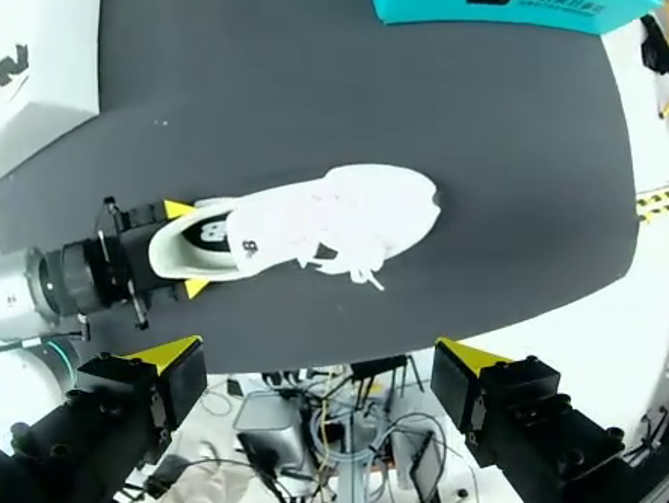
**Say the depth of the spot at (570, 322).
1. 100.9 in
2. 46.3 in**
2. 46.3 in

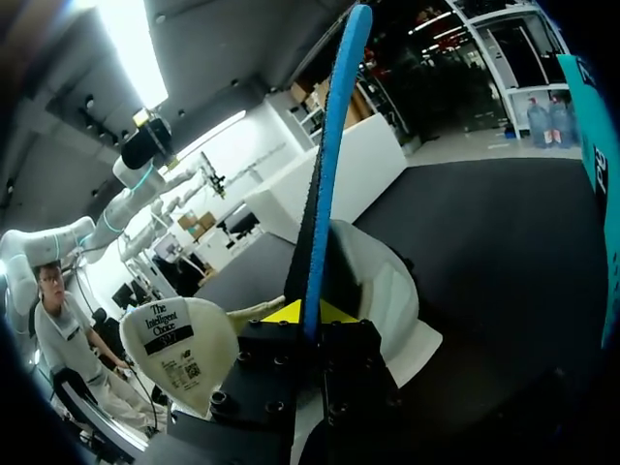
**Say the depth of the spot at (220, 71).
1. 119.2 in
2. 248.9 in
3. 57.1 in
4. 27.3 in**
1. 119.2 in

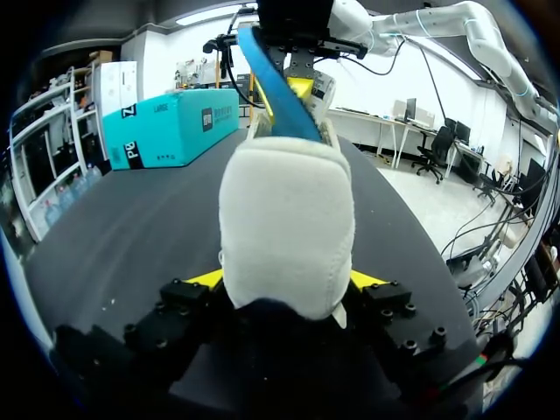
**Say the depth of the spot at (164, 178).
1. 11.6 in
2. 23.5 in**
1. 11.6 in

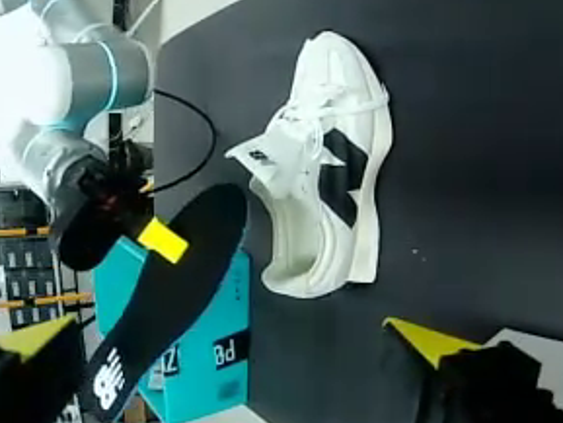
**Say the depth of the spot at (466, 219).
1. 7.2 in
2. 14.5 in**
2. 14.5 in

